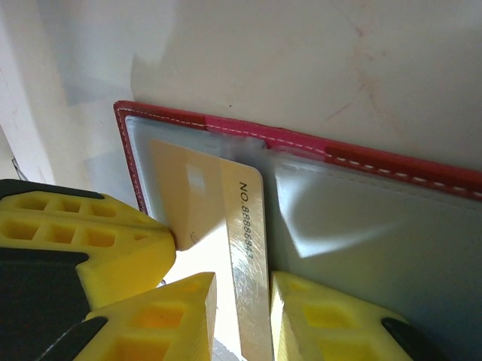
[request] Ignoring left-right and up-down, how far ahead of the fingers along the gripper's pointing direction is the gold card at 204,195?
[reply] Roughly 1.5 centimetres.
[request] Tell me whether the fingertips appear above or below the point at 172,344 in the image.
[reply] Above.
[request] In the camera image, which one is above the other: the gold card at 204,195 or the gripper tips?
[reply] The gold card at 204,195.
